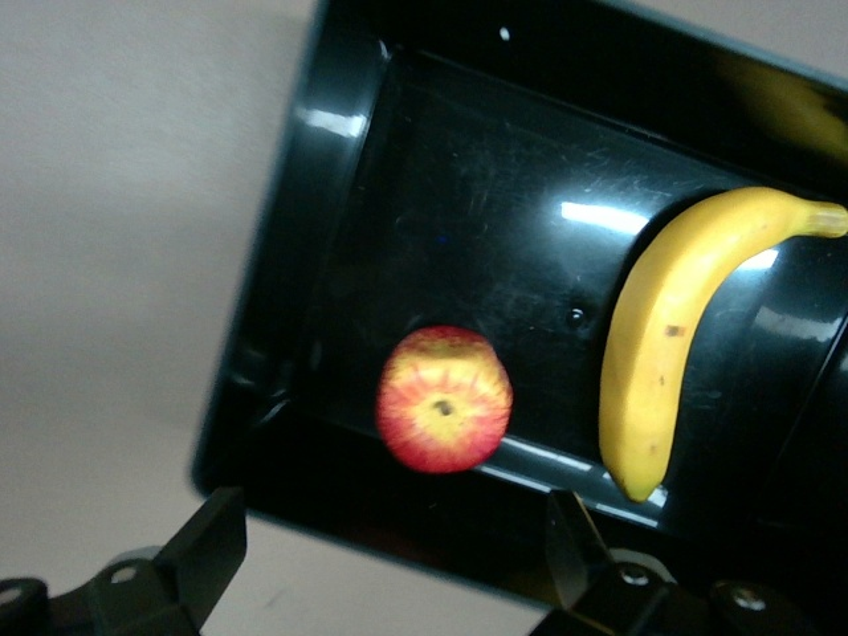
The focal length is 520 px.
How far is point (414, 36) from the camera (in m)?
0.266
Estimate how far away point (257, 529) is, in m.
0.333
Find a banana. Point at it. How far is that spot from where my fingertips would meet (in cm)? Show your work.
Where the fingertips would meet: pixel (396, 517), depth ≈ 16.4 cm
Banana: pixel (661, 345), depth ≈ 26.3 cm
Ahead = object depth - fingertip depth = 26.3 - 16.4 = 9.9 cm
Right of the fingertips ≈ 13.0 cm
Down from the fingertips ≈ -5.1 cm
Straight-line distance = √(ahead² + right² + down²) = √(9.9² + 13.0² + (-5.1)²) = 17.1 cm
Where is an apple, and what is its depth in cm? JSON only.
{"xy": [443, 400], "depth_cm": 24.3}
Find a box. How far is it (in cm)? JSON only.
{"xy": [437, 199], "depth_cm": 29.2}
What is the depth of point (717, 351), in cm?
30.3
